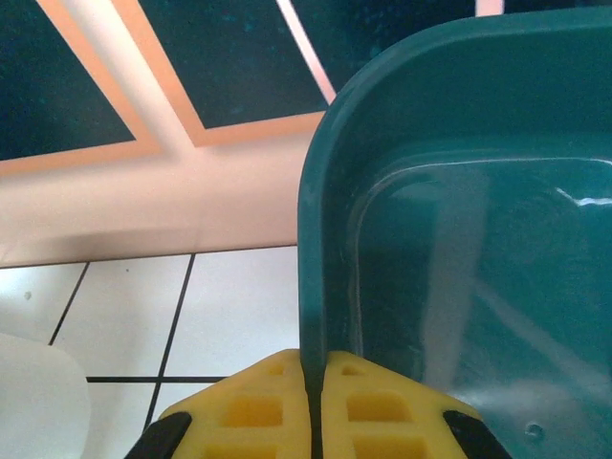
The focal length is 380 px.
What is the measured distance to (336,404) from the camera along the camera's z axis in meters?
0.065

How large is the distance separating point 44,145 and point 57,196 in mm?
47

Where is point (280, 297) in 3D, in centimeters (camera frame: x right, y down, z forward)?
(-1.7, 4.4, 26.0)

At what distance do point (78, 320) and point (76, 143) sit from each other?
0.468 ft

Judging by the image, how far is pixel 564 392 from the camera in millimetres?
143

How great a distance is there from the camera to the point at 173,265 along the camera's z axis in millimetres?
298

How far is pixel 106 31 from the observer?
165 millimetres

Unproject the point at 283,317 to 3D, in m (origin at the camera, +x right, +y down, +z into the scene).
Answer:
(-0.015, 0.056, 0.251)

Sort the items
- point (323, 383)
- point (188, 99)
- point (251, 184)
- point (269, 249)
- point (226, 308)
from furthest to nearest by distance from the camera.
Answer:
point (269, 249) > point (226, 308) > point (251, 184) > point (188, 99) > point (323, 383)

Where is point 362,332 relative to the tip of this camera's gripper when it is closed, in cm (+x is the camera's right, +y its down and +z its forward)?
(2.1, 0.5, 5.8)

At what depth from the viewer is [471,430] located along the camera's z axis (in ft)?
0.186

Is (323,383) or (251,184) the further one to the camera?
(251,184)

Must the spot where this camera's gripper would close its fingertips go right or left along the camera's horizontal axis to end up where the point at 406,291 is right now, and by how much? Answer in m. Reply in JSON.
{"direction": "right", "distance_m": 0.039}

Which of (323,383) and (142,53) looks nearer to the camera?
(323,383)

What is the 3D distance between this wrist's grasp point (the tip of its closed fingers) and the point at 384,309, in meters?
0.066

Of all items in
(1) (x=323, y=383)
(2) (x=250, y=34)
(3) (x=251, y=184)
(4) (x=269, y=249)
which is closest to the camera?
(1) (x=323, y=383)

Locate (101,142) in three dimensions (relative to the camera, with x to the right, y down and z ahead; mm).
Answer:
(-118, -52, 216)

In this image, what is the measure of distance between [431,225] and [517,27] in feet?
0.239

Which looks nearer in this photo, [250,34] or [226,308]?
[250,34]

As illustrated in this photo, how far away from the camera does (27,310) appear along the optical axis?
11.90 inches

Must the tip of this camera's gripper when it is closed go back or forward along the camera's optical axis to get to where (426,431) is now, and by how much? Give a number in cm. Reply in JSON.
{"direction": "back", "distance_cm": 3.6}

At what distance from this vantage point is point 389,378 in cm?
7.4

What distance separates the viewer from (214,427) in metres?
0.059

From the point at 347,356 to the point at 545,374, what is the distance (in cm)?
10.6

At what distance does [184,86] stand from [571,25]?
0.157 metres

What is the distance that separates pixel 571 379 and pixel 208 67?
20.2cm

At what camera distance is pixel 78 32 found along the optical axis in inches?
6.54
